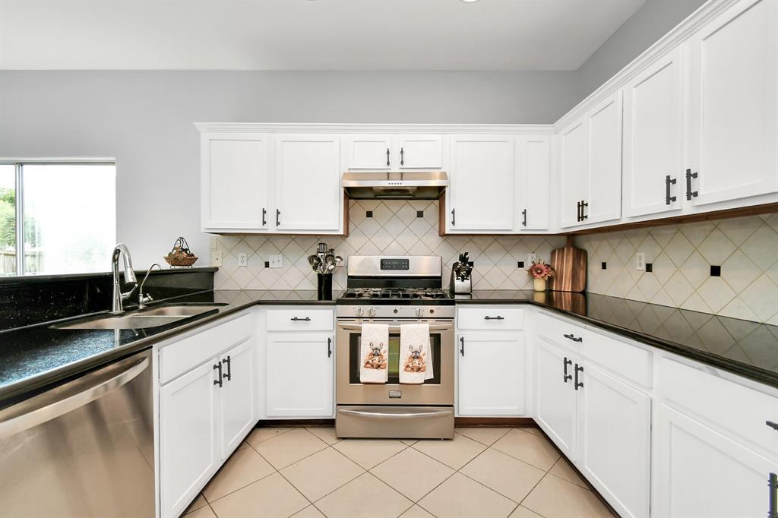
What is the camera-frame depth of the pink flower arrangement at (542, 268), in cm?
265.4
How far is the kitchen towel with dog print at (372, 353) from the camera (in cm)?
214.8
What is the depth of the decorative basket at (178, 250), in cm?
264.5
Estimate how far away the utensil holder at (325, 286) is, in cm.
254.7
